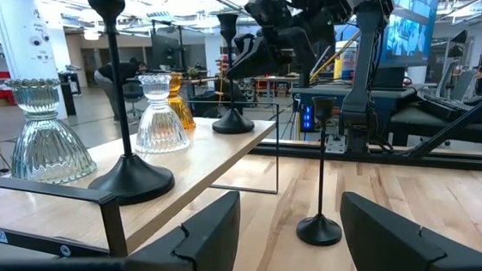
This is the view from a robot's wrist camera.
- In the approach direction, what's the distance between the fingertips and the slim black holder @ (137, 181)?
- The slim black holder @ (137, 181) is 12.3 cm ahead.
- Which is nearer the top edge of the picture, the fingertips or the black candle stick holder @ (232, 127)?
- The black candle stick holder @ (232, 127) is nearer the top of the picture than the fingertips.
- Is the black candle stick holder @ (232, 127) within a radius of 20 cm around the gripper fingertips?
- no
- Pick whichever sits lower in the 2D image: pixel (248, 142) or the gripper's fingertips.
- In the 2D image, the gripper's fingertips appear lower than pixel (248, 142).
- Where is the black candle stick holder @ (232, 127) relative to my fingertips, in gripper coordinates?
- Measured from the fingertips in the gripper's frame, the black candle stick holder @ (232, 127) lies 6.7 cm to the left, 5.9 cm down and 34.9 cm forward.
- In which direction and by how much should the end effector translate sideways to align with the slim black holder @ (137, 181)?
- My estimate is 12.4 cm to the left.
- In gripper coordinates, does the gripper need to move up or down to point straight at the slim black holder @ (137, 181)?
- In the end effector's frame, pointing straight at the slim black holder @ (137, 181) requires the gripper to move down.
